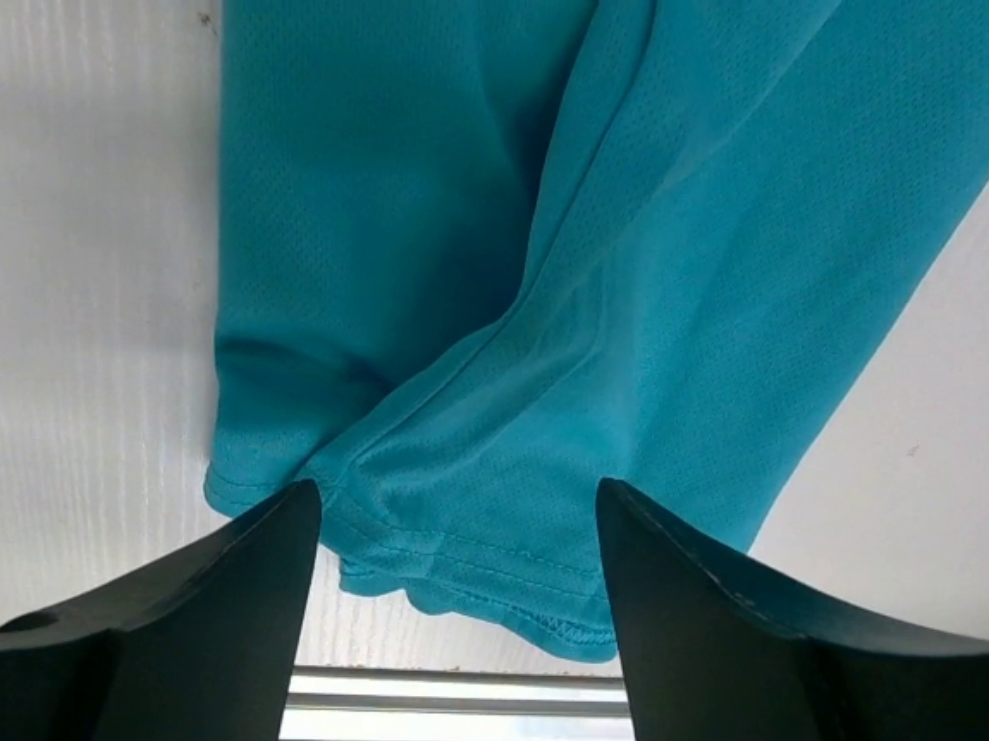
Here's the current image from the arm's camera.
Measured along the approach axis, the fingertips are short of the teal fabric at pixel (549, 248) by 4.8 cm.
